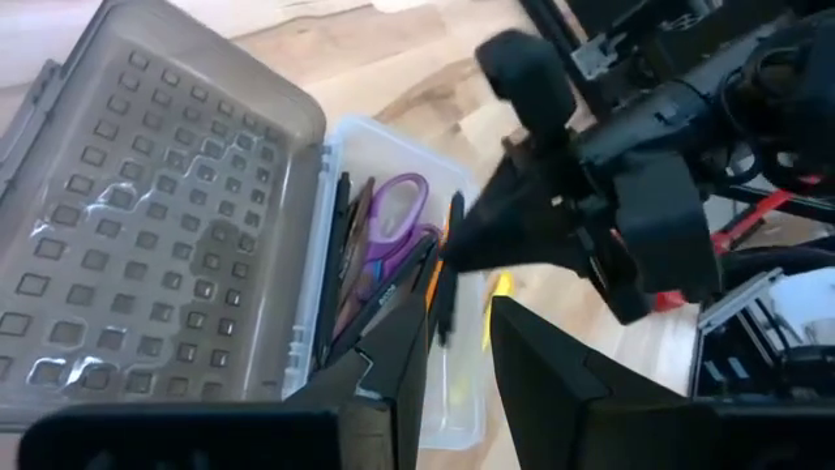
remaining end effector advance to the black pen at (329, 300)?
about 0.136 m

Left or right of the claw is the black pen at (329, 300)?
left

